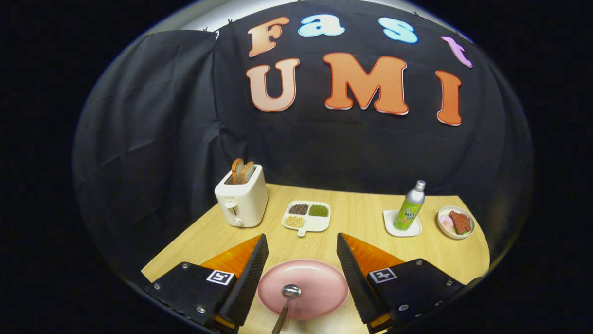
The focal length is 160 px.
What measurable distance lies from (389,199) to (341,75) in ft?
2.073

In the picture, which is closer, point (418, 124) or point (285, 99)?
point (418, 124)

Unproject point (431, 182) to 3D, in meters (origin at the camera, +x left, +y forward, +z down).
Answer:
(-0.650, 0.561, 0.082)

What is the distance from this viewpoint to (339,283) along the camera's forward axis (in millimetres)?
256

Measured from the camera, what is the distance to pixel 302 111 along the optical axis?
2.242 ft

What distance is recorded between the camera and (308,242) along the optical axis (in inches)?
16.61

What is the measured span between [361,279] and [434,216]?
0.597 meters

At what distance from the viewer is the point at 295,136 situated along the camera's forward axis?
2.475ft

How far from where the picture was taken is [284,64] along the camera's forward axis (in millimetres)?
595

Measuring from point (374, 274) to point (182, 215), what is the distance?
109.8 cm

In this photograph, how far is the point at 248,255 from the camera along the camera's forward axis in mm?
96

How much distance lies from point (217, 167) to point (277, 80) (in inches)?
26.38

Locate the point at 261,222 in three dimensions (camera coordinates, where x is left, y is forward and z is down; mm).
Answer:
(125, 523, 222)

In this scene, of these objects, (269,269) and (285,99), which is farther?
(285,99)

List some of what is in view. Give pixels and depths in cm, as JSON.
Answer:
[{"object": "table", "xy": [357, 213], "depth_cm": 53.0}]

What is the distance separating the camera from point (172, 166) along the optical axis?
705 millimetres

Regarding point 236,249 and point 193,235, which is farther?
point 193,235

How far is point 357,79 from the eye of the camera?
1.710 ft
